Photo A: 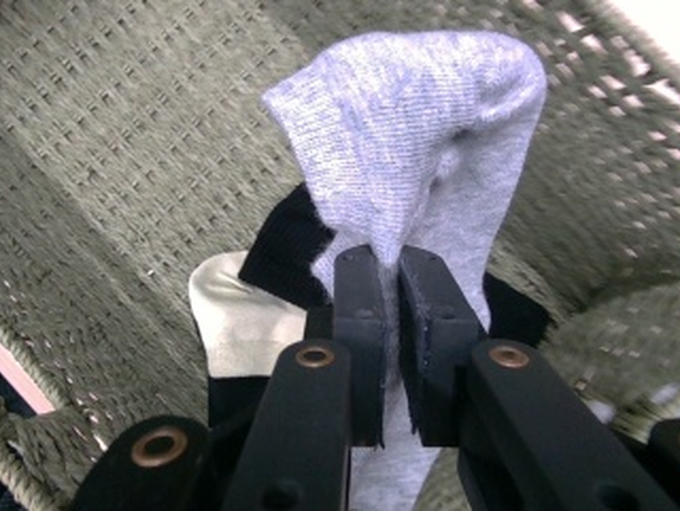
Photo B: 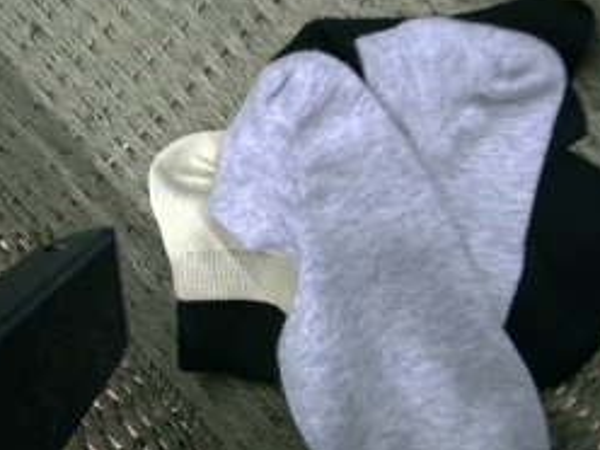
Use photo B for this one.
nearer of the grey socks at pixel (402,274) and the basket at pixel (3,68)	the grey socks
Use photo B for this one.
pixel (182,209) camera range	194 mm
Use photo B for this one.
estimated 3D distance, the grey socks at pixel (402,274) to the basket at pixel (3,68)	205 mm
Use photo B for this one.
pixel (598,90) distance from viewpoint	192 mm
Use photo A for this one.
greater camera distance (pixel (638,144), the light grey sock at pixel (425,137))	pixel (638,144)
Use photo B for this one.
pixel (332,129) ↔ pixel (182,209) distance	66 mm
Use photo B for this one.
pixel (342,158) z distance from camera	163 mm
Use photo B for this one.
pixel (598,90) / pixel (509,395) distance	120 mm
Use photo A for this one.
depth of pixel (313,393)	64 mm
